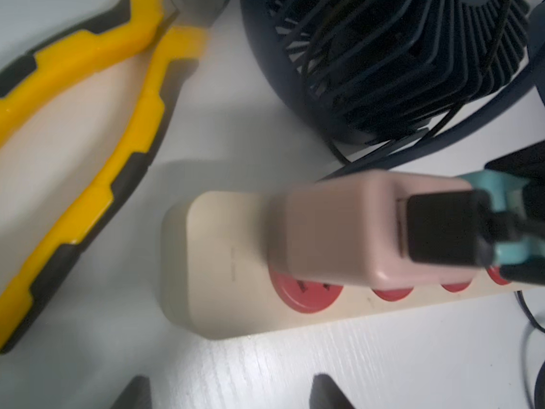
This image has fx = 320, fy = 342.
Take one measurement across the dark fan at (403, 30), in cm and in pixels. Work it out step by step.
True size ≈ 12.6 cm
Edges: (246, 30), (526, 30)
Size in pixels = 526 - 246 = 280 px
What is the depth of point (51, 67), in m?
0.10
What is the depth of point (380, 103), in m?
0.14
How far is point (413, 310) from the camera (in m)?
0.18
